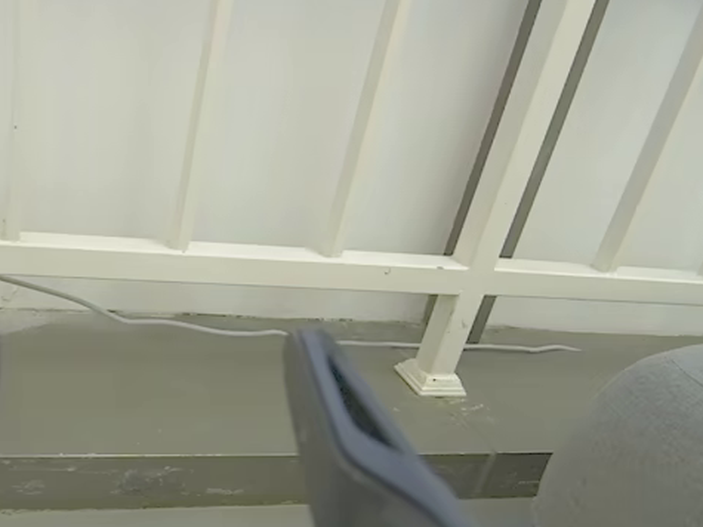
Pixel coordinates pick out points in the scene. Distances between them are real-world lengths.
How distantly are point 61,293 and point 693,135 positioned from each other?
2.687 feet

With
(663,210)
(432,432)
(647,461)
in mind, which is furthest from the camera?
(663,210)

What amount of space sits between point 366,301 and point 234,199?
0.244m

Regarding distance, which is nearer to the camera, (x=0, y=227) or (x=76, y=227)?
(x=0, y=227)

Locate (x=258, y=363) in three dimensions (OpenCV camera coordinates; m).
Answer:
(-0.115, 0.126, 0.930)

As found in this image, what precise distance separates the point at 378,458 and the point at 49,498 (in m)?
0.687

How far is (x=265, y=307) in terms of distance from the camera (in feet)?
3.497

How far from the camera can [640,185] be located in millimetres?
996

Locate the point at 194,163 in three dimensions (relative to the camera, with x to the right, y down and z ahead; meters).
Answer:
(-0.155, -0.103, 0.731)

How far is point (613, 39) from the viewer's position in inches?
42.11

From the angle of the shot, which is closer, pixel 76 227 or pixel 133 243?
pixel 133 243

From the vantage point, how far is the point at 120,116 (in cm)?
90.6

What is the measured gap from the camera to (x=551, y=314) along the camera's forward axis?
124.6cm

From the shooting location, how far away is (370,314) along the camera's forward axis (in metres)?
1.114

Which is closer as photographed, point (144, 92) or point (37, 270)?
point (37, 270)

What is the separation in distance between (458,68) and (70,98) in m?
0.503

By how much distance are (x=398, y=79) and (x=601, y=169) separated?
0.323m

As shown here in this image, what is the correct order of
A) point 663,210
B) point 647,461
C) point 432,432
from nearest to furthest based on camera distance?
1. point 647,461
2. point 432,432
3. point 663,210

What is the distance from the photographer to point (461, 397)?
0.986 m

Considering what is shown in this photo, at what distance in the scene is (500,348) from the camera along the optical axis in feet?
3.777

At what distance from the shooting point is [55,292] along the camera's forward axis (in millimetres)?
890

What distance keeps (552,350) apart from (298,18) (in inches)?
24.11

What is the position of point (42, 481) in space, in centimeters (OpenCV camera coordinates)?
(-29.5, 21.6, 65.5)
